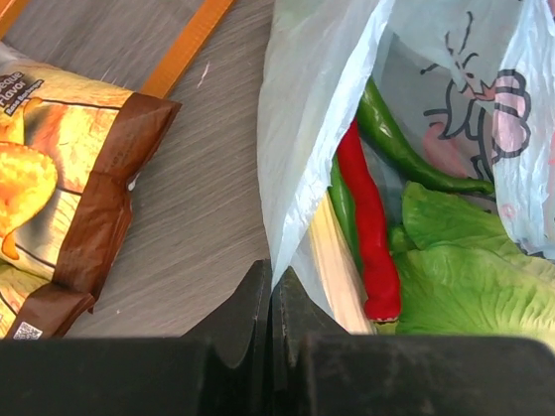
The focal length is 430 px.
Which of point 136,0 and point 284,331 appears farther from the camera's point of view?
point 136,0

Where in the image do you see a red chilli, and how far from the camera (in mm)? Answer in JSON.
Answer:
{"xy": [367, 227], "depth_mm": 322}

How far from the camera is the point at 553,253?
22.2 cm

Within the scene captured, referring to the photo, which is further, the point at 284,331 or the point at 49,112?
the point at 49,112

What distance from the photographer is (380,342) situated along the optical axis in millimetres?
34

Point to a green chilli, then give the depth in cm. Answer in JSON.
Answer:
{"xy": [398, 147], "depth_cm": 35.9}

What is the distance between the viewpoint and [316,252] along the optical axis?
0.307 m

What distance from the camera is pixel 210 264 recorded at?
373 millimetres

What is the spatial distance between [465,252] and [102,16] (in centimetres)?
35.7

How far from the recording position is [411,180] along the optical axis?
14.58 inches

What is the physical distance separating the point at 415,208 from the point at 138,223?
23.5cm

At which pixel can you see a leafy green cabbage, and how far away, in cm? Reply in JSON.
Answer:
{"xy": [492, 291], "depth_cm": 28.7}

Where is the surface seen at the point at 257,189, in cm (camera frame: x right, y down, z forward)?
(-1.7, -1.6, 38.0)

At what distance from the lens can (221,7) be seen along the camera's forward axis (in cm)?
36.5

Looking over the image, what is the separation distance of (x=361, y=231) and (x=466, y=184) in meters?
0.112

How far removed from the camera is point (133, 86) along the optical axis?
1.233ft

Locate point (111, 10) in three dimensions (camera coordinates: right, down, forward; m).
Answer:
(-0.146, -0.174, 0.379)

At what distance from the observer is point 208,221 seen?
1.233ft

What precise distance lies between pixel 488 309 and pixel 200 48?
11.90 inches

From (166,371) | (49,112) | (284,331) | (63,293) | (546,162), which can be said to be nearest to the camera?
(166,371)
